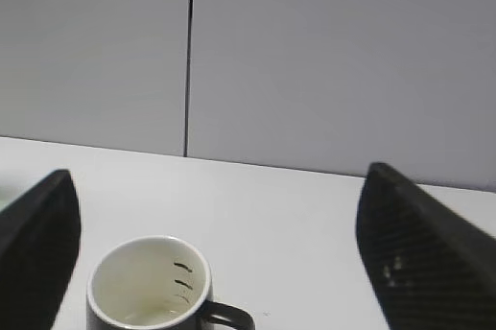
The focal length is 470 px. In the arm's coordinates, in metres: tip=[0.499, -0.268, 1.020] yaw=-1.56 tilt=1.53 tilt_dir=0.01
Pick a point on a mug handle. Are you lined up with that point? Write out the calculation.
Mug handle: pixel (215, 313)
Going straight down, the gripper lands: below the image
Error right in the image ≈ -0.010 m
Error up in the image ≈ 0.110 m
Image right, in the arm's axes = (cos(yaw), sin(yaw)) = (cos(-1.56), sin(-1.56)) = (0.011, -1.000)
Image up, in the arm's axes = (-sin(yaw), cos(yaw)) = (1.000, 0.011)
Move = error right * image right + error up * image up = -0.010 * (0.011, -1.000) + 0.110 * (1.000, 0.011) = (0.110, 0.011) m
New position = tip + move = (0.499, -0.268) + (0.110, 0.011) = (0.609, -0.257) m
Distance to move = sqrt(0.110^2 + 0.011^2) = 0.111 m
Lined up (within 0.02 m)? 0.111 >= 0.02, so no
